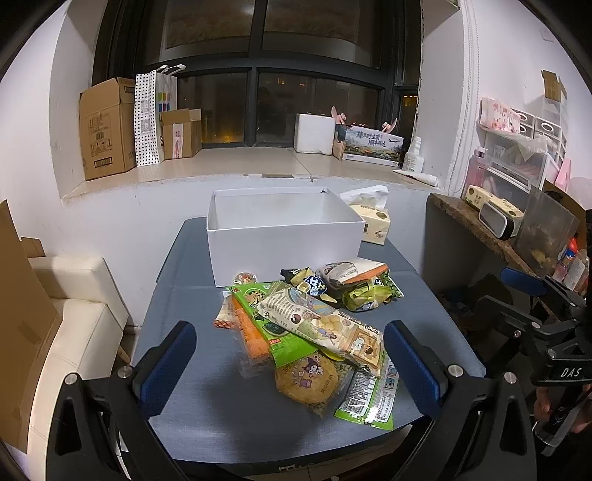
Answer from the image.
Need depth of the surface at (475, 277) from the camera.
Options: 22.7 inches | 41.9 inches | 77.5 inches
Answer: 41.9 inches
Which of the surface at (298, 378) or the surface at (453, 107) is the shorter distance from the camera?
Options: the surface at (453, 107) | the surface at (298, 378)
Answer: the surface at (298, 378)
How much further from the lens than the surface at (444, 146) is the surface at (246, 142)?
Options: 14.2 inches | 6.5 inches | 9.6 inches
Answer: 14.2 inches
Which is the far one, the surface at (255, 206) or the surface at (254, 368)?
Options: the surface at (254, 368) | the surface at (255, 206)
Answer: the surface at (255, 206)
